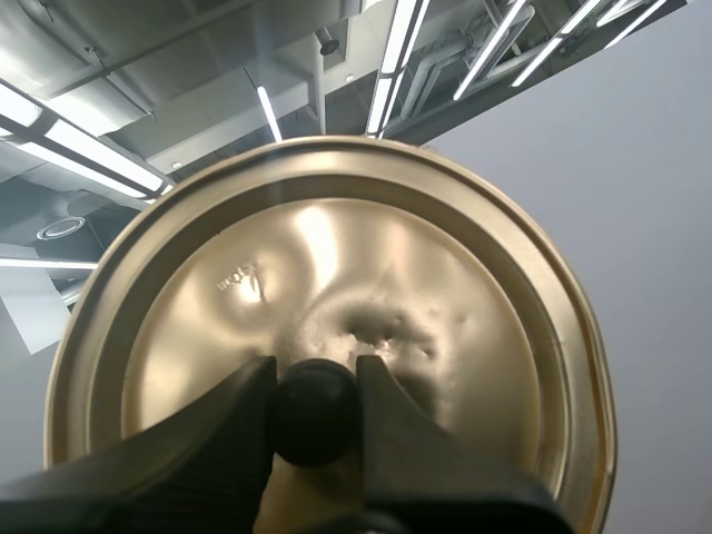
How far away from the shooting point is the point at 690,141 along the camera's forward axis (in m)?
0.477

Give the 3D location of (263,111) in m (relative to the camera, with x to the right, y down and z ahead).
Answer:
(-0.719, -1.100, 3.076)

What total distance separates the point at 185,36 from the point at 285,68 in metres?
0.781

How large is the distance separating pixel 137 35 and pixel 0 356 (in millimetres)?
1691

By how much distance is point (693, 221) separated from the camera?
46.4 cm

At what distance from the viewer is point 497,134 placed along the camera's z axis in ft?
1.527

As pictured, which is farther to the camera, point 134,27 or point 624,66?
point 134,27

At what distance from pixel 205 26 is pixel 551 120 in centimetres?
200.7

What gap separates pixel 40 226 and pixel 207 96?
1.355 m

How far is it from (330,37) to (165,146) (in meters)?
1.378

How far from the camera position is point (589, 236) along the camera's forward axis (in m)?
0.459

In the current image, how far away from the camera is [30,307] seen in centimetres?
228.7

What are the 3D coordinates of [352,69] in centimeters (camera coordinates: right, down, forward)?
(-8.5, -140.9, 309.0)

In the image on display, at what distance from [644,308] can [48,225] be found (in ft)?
10.855

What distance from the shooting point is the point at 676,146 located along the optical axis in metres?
0.476

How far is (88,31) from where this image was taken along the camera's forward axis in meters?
1.821

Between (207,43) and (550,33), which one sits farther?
(550,33)

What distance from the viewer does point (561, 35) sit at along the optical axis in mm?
3338

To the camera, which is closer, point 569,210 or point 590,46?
point 569,210

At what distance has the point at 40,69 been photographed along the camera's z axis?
6.286 ft

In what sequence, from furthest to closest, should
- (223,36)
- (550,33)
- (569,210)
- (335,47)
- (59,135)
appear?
1. (550,33)
2. (335,47)
3. (223,36)
4. (59,135)
5. (569,210)

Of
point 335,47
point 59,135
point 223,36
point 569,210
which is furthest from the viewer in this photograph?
point 335,47

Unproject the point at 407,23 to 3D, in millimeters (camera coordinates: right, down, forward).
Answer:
(198, -1099, 1949)
